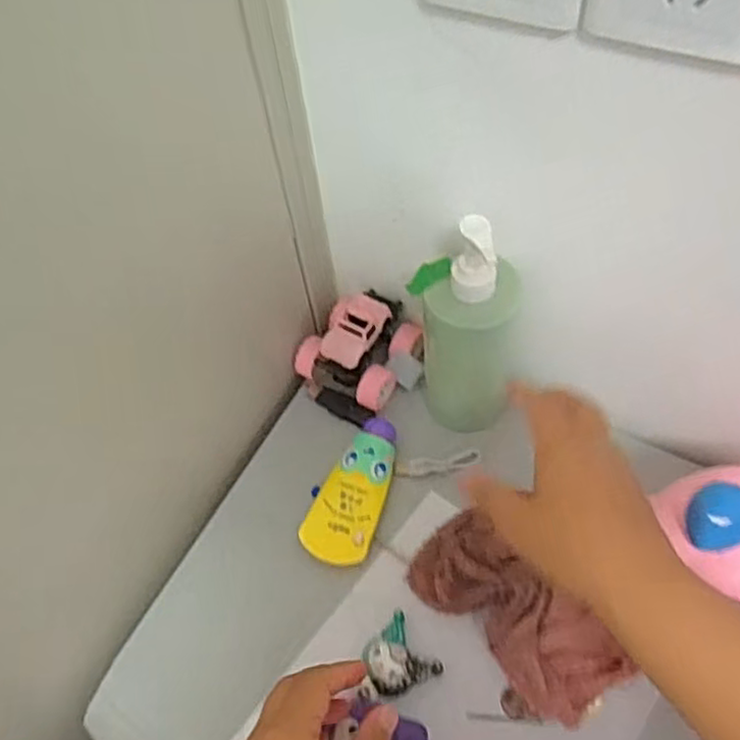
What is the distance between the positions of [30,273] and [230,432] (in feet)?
0.63

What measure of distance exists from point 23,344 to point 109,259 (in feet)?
0.28

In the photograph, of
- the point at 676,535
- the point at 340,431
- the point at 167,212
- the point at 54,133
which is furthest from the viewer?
the point at 340,431

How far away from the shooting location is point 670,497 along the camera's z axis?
44.0cm

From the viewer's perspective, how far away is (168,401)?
1.724ft

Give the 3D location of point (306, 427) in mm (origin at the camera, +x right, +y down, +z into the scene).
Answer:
(-54, 49, 593)

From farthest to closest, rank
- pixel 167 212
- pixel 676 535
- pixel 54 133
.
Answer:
pixel 167 212 > pixel 54 133 > pixel 676 535

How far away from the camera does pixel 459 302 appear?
1.576ft

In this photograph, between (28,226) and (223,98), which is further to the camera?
(223,98)

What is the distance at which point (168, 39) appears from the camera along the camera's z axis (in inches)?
20.59

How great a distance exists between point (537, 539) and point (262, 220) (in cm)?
35.7

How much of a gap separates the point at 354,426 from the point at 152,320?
184mm

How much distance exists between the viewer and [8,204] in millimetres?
454

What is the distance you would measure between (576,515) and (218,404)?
31.8 cm

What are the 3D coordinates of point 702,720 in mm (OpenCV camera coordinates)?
(132, 138, 277)

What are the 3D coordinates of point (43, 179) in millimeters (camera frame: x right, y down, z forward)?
(-219, -127, 469)

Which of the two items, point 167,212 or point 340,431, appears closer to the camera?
point 167,212

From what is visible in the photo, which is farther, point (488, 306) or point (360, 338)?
point (360, 338)

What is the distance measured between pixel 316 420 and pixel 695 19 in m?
0.40

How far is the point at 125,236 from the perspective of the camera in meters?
0.51

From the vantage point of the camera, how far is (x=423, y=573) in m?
0.51

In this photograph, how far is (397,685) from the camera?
18.48 inches

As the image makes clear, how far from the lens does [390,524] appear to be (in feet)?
1.79
